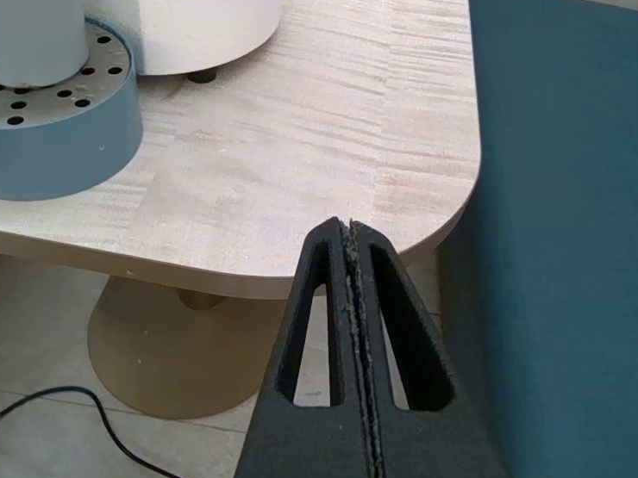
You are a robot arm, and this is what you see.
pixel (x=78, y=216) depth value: 30.1cm
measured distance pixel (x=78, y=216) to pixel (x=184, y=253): 6.5cm
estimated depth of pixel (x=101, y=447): 91.2cm
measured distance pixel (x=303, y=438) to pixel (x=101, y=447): 96.9cm
